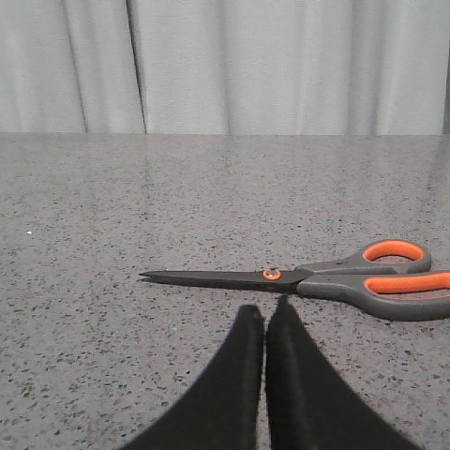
- Determine the left-right offset of the scissors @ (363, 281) from the fingertips. [cm]
= 5.9 to the right
- In the approach direction, what's the distance between the fingertips and the scissors? [cm] Number only.
= 14.2
